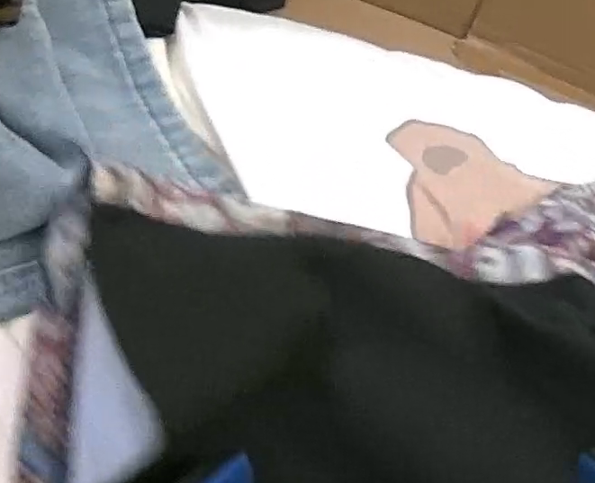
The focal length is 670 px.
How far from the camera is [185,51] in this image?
1.189ft

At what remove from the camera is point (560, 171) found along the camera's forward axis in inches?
16.36

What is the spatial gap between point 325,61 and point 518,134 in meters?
0.139

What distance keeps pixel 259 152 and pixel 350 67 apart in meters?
0.140

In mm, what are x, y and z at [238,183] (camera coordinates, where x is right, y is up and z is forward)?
(-28, 27, 307)

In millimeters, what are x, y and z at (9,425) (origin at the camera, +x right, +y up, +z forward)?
(-95, -56, 196)

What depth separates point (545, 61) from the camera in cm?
59.4

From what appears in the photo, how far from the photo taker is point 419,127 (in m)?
0.402

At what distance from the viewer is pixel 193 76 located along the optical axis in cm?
34.7

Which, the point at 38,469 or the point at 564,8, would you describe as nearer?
the point at 38,469

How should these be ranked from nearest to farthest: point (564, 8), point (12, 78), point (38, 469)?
point (38, 469) < point (12, 78) < point (564, 8)

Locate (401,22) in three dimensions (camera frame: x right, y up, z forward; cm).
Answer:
(9.0, 20.4, 58.9)

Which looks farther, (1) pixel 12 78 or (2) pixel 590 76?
(2) pixel 590 76

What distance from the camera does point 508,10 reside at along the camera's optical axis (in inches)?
22.66

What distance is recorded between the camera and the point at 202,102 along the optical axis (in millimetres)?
335

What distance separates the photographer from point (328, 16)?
55.4 cm

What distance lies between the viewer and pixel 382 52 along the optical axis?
0.466 metres

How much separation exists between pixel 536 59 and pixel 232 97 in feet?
1.217

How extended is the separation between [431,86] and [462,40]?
0.574 ft

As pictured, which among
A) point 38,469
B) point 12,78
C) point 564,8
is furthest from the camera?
point 564,8

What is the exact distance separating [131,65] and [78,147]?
86 millimetres

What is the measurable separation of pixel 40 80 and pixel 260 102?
4.94 inches
